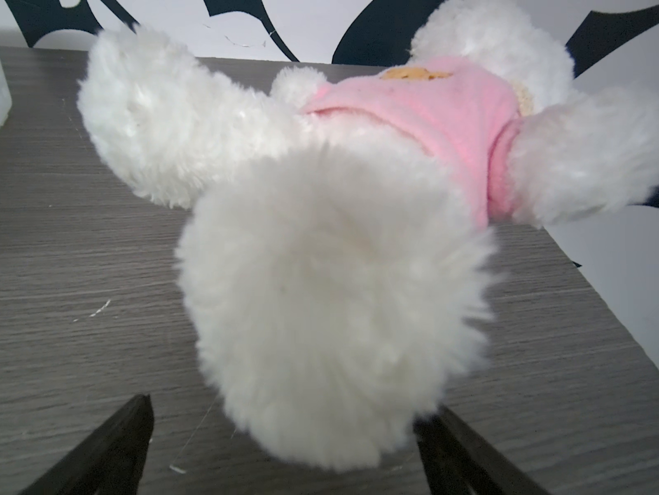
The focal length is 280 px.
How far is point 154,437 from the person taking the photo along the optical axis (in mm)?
72

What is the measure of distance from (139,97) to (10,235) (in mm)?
146

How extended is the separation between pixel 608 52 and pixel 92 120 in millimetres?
404

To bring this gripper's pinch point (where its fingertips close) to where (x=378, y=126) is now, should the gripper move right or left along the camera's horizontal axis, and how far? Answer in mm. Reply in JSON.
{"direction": "right", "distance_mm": 32}

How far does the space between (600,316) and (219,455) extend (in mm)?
247

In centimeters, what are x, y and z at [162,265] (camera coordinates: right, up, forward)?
(-10.3, -1.0, 15.8)

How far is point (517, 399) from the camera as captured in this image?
6.29 inches

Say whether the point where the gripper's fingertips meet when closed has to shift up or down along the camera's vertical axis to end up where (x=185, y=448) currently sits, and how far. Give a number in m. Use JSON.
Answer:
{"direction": "down", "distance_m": 0.032}

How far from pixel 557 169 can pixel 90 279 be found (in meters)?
0.23

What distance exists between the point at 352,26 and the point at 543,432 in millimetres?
417

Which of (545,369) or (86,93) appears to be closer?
(86,93)

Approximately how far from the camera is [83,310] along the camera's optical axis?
0.14m

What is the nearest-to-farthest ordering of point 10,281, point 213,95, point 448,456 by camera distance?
point 448,456 < point 213,95 < point 10,281

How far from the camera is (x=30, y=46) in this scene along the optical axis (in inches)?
11.09

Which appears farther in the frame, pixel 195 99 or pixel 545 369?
pixel 545 369

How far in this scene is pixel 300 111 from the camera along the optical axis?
0.12 m

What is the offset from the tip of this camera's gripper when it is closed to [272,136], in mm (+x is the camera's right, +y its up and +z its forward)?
(-12, 93, 18)

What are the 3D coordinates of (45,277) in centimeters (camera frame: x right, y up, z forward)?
(-16.4, -1.6, 13.9)

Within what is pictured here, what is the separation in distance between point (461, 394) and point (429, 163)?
0.12 metres

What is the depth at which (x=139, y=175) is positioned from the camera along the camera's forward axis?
103mm

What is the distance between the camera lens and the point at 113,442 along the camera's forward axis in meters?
0.06

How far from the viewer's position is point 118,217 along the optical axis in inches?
6.67

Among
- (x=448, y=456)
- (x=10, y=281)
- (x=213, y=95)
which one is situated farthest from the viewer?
(x=10, y=281)

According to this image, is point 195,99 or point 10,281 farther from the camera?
point 10,281

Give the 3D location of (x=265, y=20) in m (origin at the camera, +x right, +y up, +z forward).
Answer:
(-0.080, 0.259, 0.331)

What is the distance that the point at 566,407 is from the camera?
165 millimetres

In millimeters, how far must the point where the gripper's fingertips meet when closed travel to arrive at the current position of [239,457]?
51
